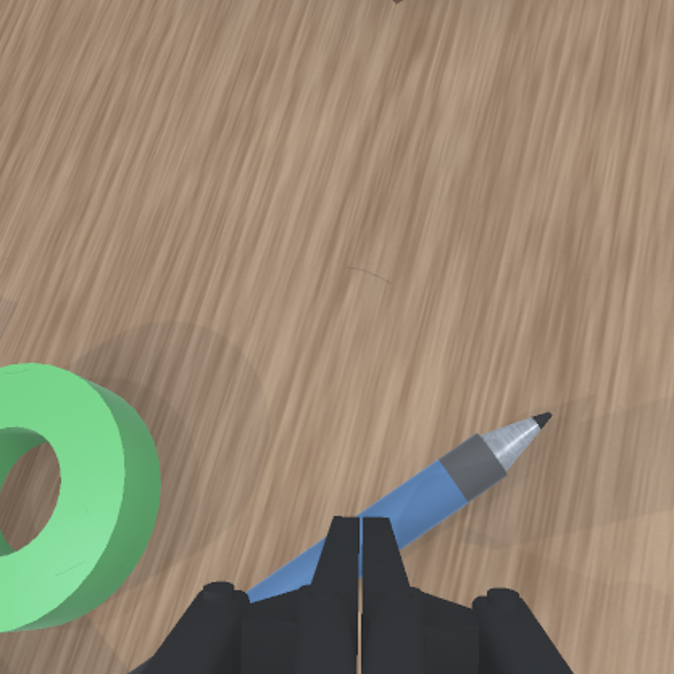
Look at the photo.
[INFO] nearer the camera, pixel 176,481 or pixel 168,153: pixel 176,481
[INFO] pixel 320,402 z-depth: 18.4 cm
[INFO] camera range to pixel 524,574: 15.9 cm
[INFO] pixel 336,57 range from camera: 21.9 cm
[INFO] lens-to-pixel 350,186 distance: 20.3 cm
